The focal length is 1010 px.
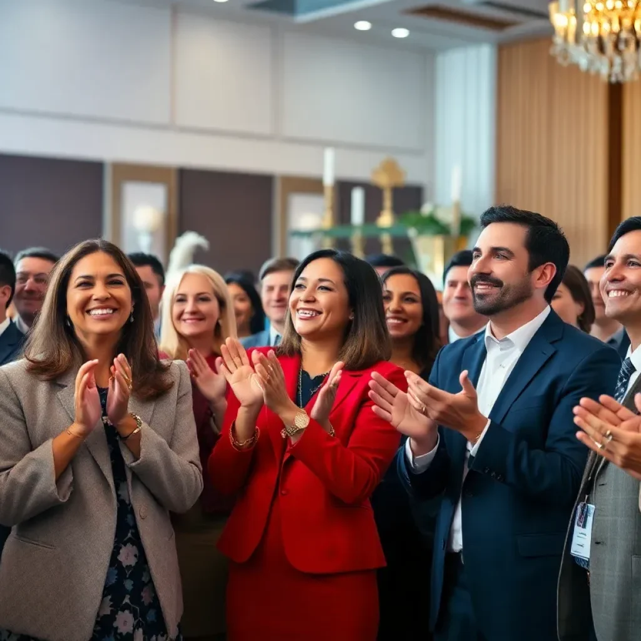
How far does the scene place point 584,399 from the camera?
218cm

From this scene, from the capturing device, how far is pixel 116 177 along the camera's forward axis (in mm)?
9828

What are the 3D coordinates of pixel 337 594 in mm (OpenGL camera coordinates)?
(47, -757, -2783)

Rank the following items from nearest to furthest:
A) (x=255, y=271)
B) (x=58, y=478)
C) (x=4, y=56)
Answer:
(x=58, y=478), (x=4, y=56), (x=255, y=271)

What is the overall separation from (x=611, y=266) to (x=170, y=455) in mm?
1280

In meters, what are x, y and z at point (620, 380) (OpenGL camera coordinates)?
(0.76, -0.15, -2.55)

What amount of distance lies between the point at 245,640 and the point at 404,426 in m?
0.78

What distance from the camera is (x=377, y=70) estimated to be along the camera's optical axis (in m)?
11.5

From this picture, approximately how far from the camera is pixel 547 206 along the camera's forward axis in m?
11.3

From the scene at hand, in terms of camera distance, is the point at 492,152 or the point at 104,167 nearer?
the point at 104,167

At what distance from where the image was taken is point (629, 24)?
6.75 metres

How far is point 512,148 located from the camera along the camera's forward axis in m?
11.5

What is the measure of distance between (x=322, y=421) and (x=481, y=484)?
1.53 feet

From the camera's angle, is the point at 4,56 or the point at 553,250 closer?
the point at 553,250

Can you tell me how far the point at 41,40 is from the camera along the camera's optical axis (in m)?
9.27

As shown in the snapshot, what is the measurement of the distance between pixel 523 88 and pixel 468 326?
7.65 m

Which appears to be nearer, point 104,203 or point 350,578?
point 350,578

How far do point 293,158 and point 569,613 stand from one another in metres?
8.87

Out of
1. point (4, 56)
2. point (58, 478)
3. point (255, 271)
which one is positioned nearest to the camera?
point (58, 478)

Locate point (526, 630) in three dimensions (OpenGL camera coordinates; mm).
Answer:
(535, -808, -2627)

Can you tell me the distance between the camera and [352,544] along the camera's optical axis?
2.80 metres

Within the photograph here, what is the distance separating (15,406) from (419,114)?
9840 millimetres

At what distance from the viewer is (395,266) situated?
4.37 metres
